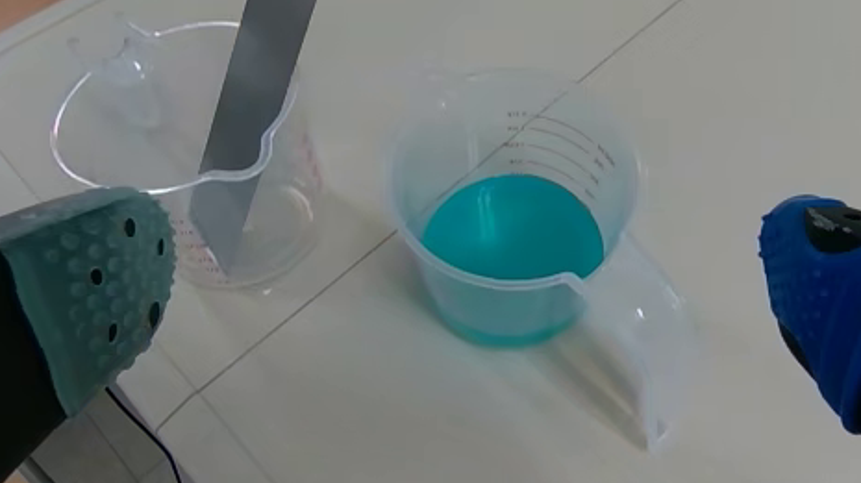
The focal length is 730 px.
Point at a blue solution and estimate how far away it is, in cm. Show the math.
Pixel: (506, 226)
Endpoints: (426, 227), (597, 227)
Size in pixels = 597 - 426 = 171 px
True size: about 7.5 cm
Distance from the camera = focal length * true size / size in pixels = 730 * 7.5 / 171 = 32.0 cm
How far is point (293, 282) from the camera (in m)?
0.338
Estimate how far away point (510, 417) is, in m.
0.305
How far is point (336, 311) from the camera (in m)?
0.330
